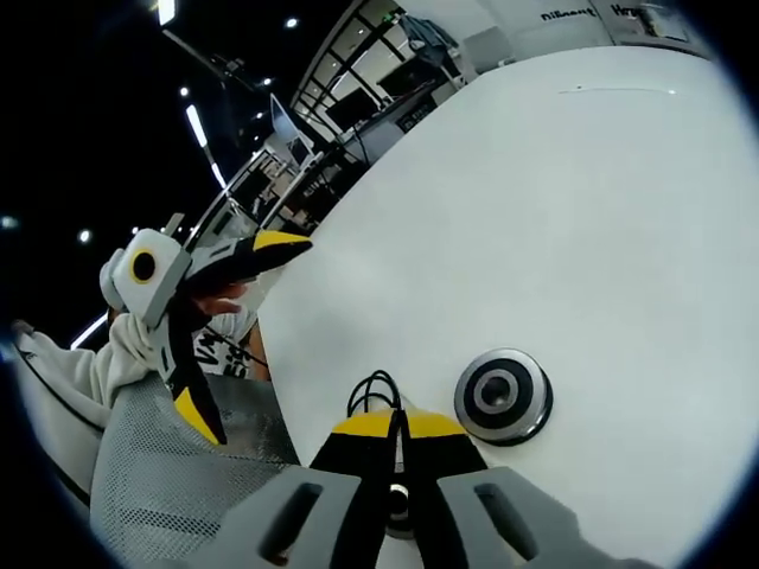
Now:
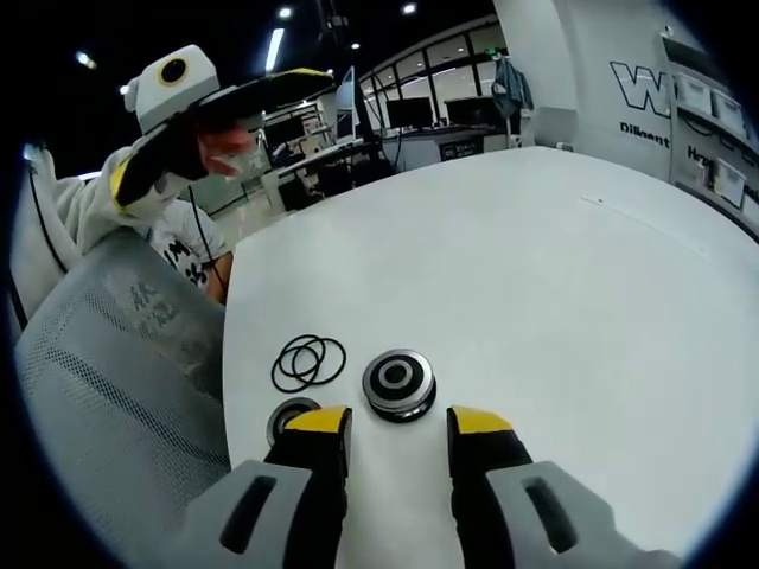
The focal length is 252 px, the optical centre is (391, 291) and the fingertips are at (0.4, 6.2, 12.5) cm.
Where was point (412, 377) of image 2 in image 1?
[518, 387]
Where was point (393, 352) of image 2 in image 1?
[478, 363]
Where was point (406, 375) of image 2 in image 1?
[510, 387]
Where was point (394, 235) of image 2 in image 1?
[402, 222]
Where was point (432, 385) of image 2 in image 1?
[545, 384]
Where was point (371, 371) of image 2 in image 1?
[463, 399]
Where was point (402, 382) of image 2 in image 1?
[509, 399]
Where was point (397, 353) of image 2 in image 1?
[484, 361]
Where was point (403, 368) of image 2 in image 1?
[502, 378]
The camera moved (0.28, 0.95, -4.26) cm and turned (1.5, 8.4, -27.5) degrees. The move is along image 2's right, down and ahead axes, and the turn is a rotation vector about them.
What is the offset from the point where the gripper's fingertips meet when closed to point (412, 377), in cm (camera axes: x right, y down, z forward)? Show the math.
Same point in image 1: (518, 387)
Lens distortion: too large to triangulate
Depth ~ 13.6 cm
Right of the camera ~ 1.2 cm
Down from the camera ~ 4.9 cm
Offset = (right, down, depth) - fingertips = (1.2, 4.9, 13.6) - (0.4, 6.2, 12.5) = (0.8, -1.3, 1.1) cm
Between the fingers? maybe
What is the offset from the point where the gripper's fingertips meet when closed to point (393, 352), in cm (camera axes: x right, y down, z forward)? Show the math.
Same point in image 1: (478, 363)
Lens distortion: too large to triangulate
Depth ~ 15.6 cm
Right of the camera = (x - centre x) * depth / focal length = (393 - 391) * 15.6 / 252 = 0.1 cm
Down from the camera = (y - centre y) * depth / focal length = (352 - 291) * 15.6 / 252 = 3.8 cm
Offset = (right, down, depth) - fingertips = (0.1, 3.8, 15.6) - (0.4, 6.2, 12.5) = (-0.3, -2.4, 3.1) cm
Between the fingers? no
